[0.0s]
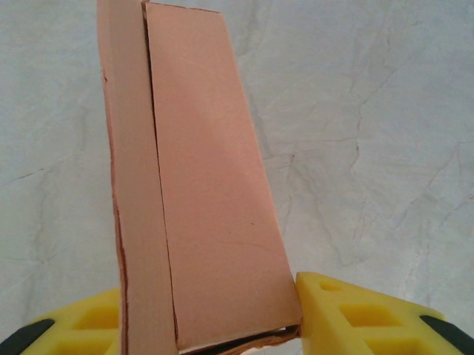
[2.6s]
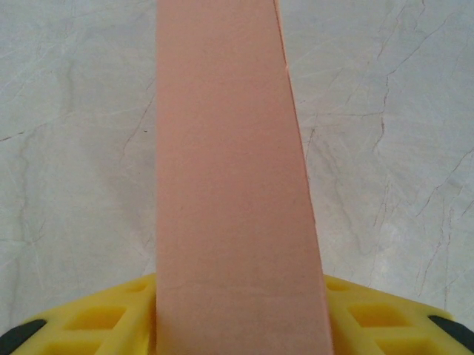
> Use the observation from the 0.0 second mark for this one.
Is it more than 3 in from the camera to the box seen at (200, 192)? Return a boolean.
True
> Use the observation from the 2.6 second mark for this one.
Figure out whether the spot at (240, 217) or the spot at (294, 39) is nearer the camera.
That would be the spot at (240, 217).
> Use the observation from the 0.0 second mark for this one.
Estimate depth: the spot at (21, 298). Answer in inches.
It's 7 in away.
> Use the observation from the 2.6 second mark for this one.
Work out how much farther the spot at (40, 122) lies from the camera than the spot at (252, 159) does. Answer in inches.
My estimate is 4 in.
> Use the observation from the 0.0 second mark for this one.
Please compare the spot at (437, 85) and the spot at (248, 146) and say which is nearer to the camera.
The spot at (248, 146) is the nearer one.
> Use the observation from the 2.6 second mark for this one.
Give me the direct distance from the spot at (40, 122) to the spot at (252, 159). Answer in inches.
Approximately 6 in.
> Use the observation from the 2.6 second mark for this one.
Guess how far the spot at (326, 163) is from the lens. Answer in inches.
Close to 8 in.
